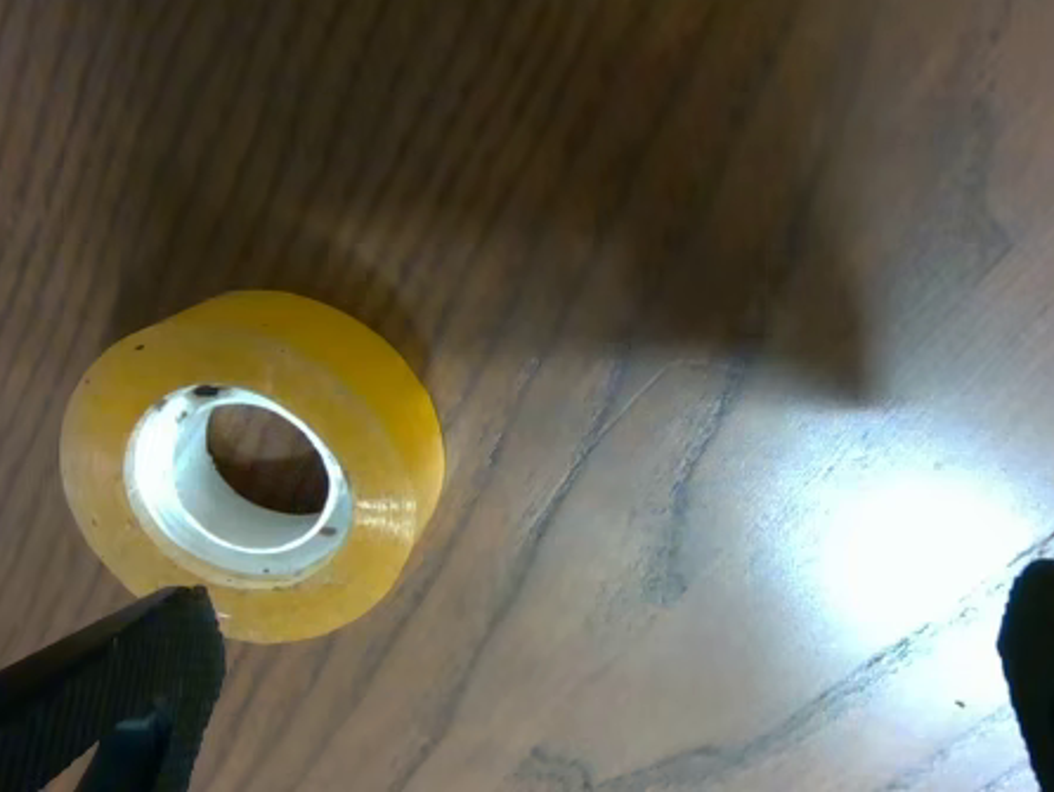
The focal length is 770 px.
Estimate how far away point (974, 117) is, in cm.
10.6
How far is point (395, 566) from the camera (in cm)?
11.9
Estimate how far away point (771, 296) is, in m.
0.117
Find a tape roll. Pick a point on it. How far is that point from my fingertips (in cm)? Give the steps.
Where the fingertips would meet: at (584, 644), depth: about 9.5 cm
Tape roll: at (265, 351), depth: about 10.8 cm
Forward = object depth - fingertip depth = 10.8 - 9.5 = 1.3 cm
Right of the fingertips: about -4.5 cm
Down from the fingertips: about -3.7 cm
Total distance = sqrt(forward^2 + right^2 + down^2) = sqrt(1.3^2 + (-4.5)^2 + (-3.7)^2) = 6.0 cm
